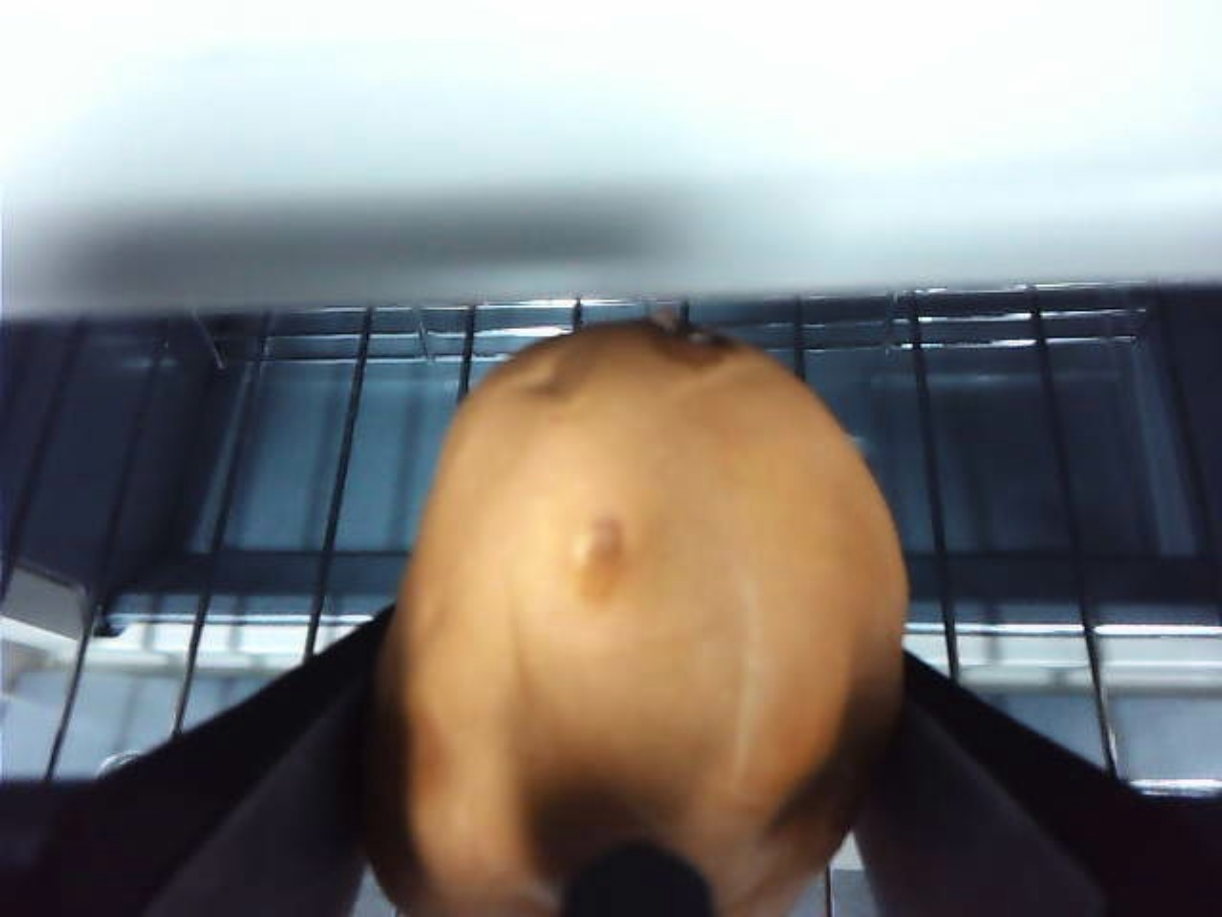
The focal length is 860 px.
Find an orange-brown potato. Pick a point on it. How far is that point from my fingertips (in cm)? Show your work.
Where the fingertips would meet: pixel (625, 621), depth ≈ 13.4 cm
Orange-brown potato: pixel (642, 648), depth ≈ 7.5 cm
Forward = object depth − fingertip depth = 7.5 − 13.4 = -5.9 cm
Right of the fingertips ≈ 0.2 cm
Down from the fingertips ≈ -0.9 cm
Total distance = √(forward² + right² + down²) = √((-5.9)² + 0.2² + (-0.9)²) = 6.0 cm
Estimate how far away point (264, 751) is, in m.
0.084
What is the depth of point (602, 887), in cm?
6.1
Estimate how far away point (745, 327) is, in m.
0.245
